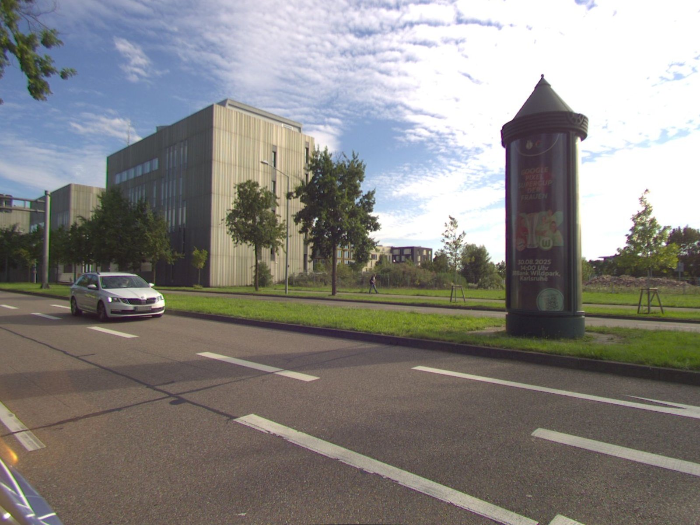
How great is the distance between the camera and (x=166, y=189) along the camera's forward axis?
6597 cm

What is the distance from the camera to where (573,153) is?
8.47 metres

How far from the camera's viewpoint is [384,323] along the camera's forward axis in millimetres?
10316

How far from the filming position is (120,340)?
959 centimetres

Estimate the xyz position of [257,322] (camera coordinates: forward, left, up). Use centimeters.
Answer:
(1190, 252, -159)

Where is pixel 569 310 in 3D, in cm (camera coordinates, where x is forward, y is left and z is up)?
(830, -420, -90)

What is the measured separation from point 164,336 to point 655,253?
64.0 ft

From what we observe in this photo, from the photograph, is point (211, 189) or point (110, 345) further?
point (211, 189)

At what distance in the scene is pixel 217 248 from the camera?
57543mm

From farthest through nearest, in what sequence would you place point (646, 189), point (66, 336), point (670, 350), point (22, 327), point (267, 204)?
point (267, 204), point (646, 189), point (22, 327), point (66, 336), point (670, 350)

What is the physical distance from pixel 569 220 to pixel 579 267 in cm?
90

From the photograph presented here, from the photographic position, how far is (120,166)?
7825 cm

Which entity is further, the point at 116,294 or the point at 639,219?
the point at 639,219

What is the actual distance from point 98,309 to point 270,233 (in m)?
23.8

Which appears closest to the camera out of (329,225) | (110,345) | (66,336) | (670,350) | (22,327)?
(670,350)

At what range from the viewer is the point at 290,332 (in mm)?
10681

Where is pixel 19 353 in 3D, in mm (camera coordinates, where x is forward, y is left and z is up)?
(8283, 6187, -1647)

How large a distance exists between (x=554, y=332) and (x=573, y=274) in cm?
114

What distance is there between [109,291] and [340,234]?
17903 millimetres

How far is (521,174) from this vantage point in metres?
8.83

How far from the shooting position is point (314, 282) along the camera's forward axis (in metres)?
63.7

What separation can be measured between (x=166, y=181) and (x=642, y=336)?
2658 inches

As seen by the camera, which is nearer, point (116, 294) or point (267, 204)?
point (116, 294)
